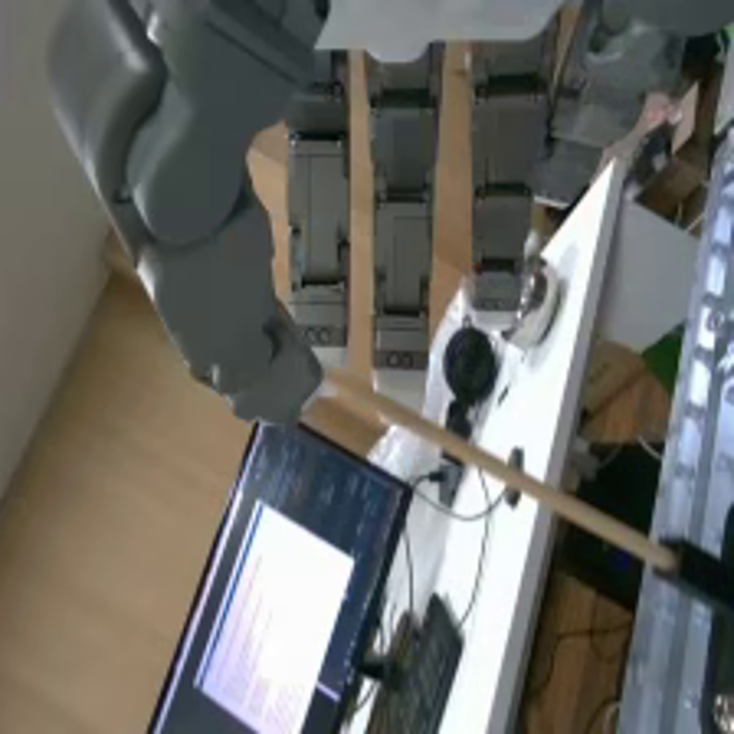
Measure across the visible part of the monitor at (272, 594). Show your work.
Real size ≈ 32.7 cm
Edges: (204, 571), (371, 629)
Size in pixels = √((371 − 204)² + (629 − 571)²) = 177 px
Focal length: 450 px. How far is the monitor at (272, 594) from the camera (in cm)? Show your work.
Distance = focal length × real size ÷ size in pixels = 450 × 32.7 ÷ 177 = 83.1 cm
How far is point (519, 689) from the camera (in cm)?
48.9
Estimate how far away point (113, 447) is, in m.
2.41
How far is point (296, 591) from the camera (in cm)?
82.8
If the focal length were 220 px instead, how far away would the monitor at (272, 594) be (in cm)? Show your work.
Distance = focal length × real size ÷ size in pixels = 220 × 32.7 ÷ 177 = 40.6 cm
